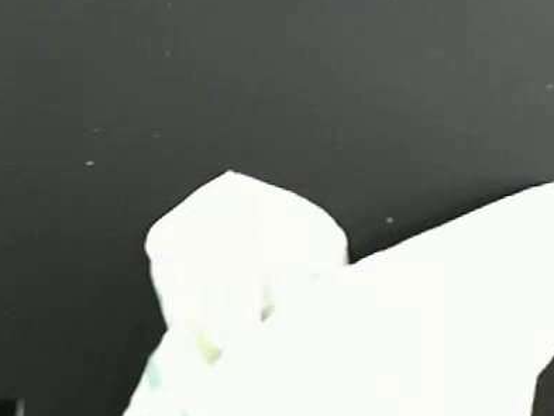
* **the spot at pixel <214, 222> z-depth:** 0.414 m
* **depth reading for the spot at pixel <165, 389>:** 0.403 m
* **the crumpled white cloth located at <402, 377> distance from lens:** 0.397 m
* **the crumpled white cloth located at <402, 377> distance from the spot at pixel <347, 21>:** 0.134 m
* **depth at the spot at pixel <183, 165>:** 0.414 m
* **the spot at pixel <502, 375> camera range:** 0.401 m
* **lens-to-spot at pixel <75, 312> distance:** 0.426 m
